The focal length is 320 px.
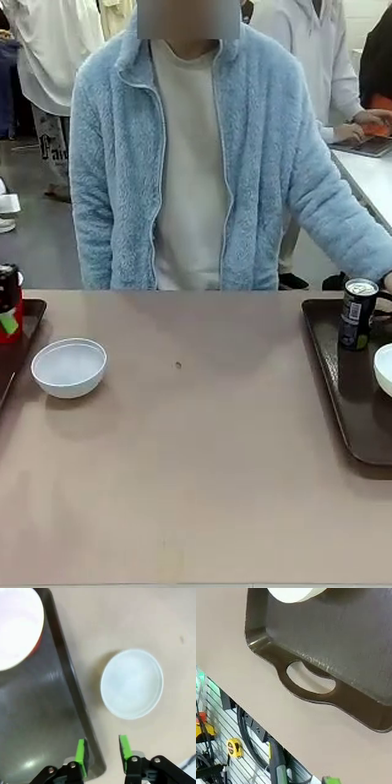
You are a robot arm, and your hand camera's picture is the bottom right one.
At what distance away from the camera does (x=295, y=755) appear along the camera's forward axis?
0.474 m

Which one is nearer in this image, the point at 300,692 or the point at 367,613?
the point at 367,613

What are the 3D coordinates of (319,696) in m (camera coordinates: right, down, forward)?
(0.030, 0.012, 0.371)

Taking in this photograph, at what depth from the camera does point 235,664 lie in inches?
23.32

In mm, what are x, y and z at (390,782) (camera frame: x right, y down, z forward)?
(110, 104, 336)

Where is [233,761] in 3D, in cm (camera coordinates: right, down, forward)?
(-18.9, 24.2, 99.7)

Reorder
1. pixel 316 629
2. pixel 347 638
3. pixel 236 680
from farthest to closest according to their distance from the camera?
pixel 236 680
pixel 316 629
pixel 347 638

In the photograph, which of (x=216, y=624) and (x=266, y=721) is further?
(x=216, y=624)

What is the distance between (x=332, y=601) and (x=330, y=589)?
0.59 inches

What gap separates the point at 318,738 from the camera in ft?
1.402

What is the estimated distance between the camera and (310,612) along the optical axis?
0.404m

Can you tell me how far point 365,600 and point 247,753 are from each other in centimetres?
68.8

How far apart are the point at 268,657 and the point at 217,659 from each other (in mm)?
233

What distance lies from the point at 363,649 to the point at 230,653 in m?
0.321

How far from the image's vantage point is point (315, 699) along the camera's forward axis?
1.213ft

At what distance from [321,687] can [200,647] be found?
419 millimetres

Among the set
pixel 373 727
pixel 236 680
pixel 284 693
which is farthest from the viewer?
pixel 236 680

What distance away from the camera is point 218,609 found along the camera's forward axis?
2.017ft

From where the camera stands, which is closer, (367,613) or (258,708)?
(367,613)

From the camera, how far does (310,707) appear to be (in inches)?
17.09

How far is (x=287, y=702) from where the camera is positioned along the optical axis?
47.5cm

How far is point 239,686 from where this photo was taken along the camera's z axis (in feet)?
1.923

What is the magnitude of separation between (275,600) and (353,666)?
168 millimetres
